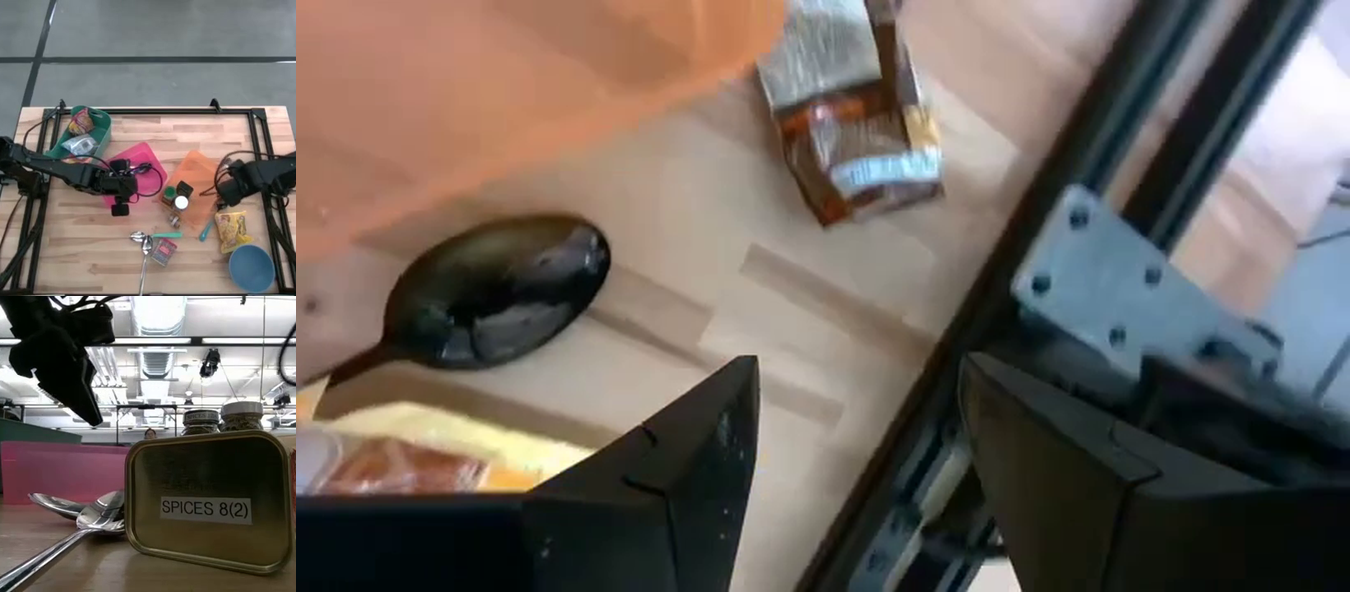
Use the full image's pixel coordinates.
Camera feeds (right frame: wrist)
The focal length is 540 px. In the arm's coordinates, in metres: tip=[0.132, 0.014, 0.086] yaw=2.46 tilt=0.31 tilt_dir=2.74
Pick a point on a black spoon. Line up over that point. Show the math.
Black spoon: pixel (486, 297)
Spot straight below the gripper: (772, 271)
Gap right in the image ≈ -0.094 m
Gap up in the image ≈ 0.001 m
Image right, in the arm's axes = (cos(yaw), sin(yaw)) = (cos(2.46), sin(2.46)) = (-0.777, 0.630)
Image up, in the arm's axes = (-sin(yaw), cos(yaw)) = (-0.630, -0.777)
Move = gap right * image right + gap up * image up = -0.094 * (-0.777, 0.630) + 0.001 * (-0.630, -0.777) = (0.072, -0.060) m
New position = tip + move = (0.132, 0.014) + (0.072, -0.060) = (0.204, -0.046) m
Length of the move = sqrt(0.072^2 + (-0.060)^2) = 0.094 m
Lined up to begin with (within 0.02 m)? 0.094 >= 0.02, so no
